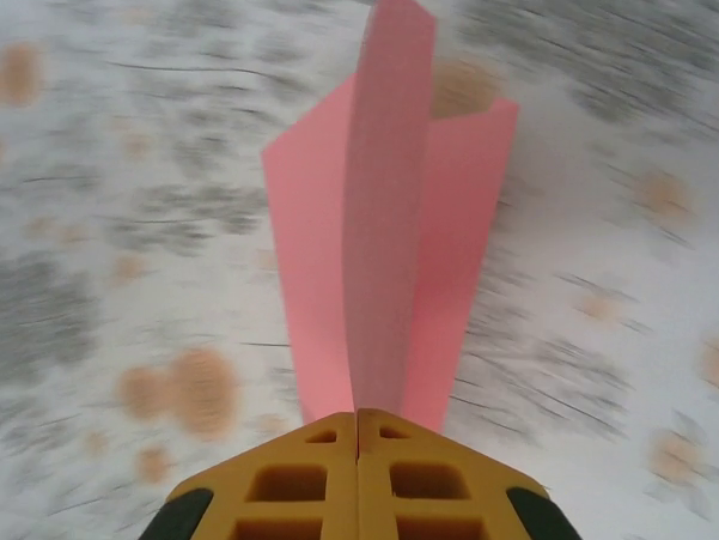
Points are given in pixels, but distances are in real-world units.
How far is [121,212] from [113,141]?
3.8 cm

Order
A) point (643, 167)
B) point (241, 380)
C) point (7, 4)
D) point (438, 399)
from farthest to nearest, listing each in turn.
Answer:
point (7, 4) > point (241, 380) > point (438, 399) > point (643, 167)

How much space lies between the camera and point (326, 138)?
199mm

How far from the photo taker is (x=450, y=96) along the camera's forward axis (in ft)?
0.586

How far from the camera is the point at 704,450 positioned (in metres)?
0.154

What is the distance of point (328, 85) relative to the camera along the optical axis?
0.649 feet

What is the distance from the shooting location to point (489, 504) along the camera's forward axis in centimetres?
6.1

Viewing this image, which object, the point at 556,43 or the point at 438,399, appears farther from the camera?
the point at 438,399

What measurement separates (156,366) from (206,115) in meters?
0.131

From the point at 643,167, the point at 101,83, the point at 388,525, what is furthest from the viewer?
the point at 101,83

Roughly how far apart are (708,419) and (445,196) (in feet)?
0.372

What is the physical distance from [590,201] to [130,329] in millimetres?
227

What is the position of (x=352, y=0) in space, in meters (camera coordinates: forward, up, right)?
(0.192, 0.111, -0.003)

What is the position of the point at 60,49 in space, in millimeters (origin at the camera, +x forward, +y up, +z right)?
(261, 124, -169)

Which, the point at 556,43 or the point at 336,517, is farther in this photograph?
the point at 556,43

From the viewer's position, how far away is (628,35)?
0.155 m

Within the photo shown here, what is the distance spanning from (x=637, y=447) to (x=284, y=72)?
0.200 metres

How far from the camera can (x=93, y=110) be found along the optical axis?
25.3 cm

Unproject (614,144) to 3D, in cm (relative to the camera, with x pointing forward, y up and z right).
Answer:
(15.8, 4.2, 8.6)

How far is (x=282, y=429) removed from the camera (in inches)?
8.52

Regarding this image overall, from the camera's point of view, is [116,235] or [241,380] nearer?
[241,380]

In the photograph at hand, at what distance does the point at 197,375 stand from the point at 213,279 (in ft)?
0.162

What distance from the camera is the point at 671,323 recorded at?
15.5 centimetres
